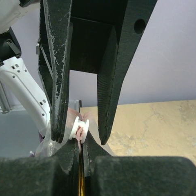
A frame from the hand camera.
Query: I want to know how far the slider @ (78, 128) is from the camera.
Result: It's roughly 11.5 centimetres from the lens.
Query: Can you measure the slider @ (78, 128) to point (101, 91)?
Result: Estimated: 3.0 centimetres.
Query: how far away is point (127, 79) from point (18, 117)
Result: I'd say 44.9 centimetres.
Query: Where along the depth axis is point (101, 91), counting from the camera?
Result: Somewhere near 12.4 centimetres.
Query: Depth of point (18, 117) from the viewer?
Result: Close to 66.5 centimetres.
Query: Along the viewing direction, how far away is point (97, 56)?
Result: 15.4 centimetres from the camera.
Query: what's the real distance point (97, 56) to point (36, 184)
Result: Estimated: 13.5 centimetres.
Query: need distance point (129, 154) to point (177, 80)
Result: Close to 37.7 centimetres.
